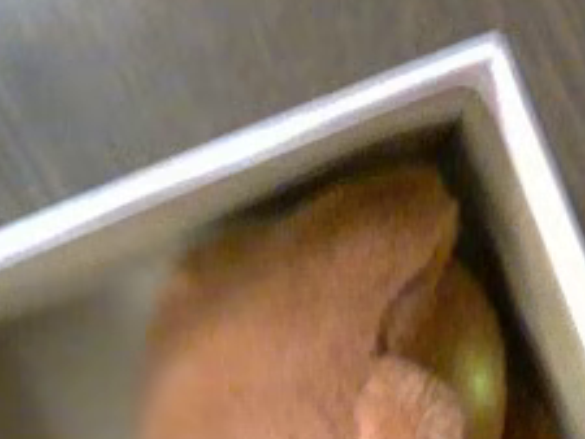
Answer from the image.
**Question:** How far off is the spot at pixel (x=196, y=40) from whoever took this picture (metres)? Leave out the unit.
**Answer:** 0.253

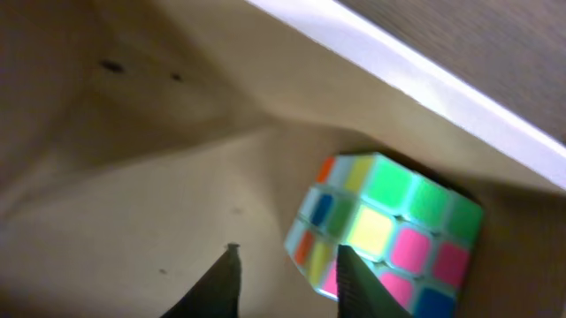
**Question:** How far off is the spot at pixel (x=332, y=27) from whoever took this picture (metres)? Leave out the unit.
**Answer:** 0.065

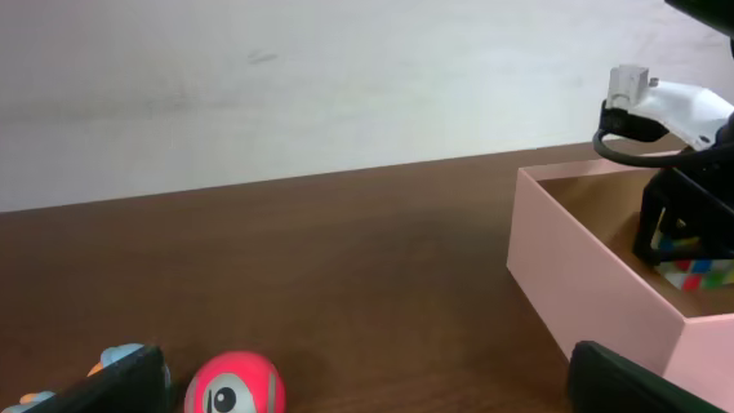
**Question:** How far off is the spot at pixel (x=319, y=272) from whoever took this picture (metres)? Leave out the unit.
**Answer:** 0.412

